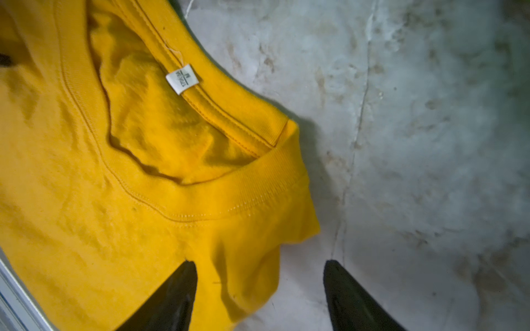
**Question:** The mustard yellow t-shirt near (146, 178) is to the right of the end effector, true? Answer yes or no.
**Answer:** no

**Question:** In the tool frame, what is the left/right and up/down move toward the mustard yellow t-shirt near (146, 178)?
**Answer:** 2.9 in left, 1.1 in up

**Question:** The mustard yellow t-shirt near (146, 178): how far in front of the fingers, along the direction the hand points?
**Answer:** ~1.5 in

